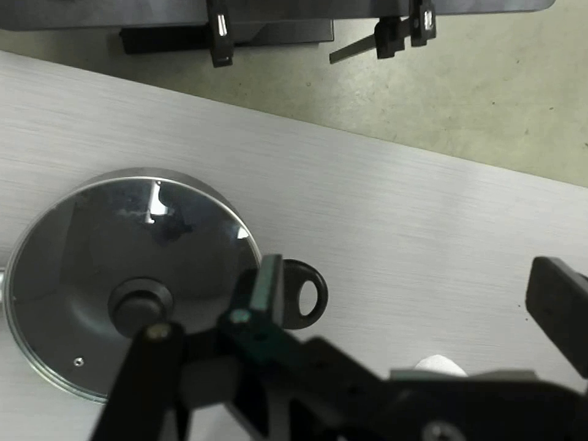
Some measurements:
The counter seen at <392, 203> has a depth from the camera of 24.2 inches.
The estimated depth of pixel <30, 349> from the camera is 17.7 inches.
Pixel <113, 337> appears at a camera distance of 18.6 inches.
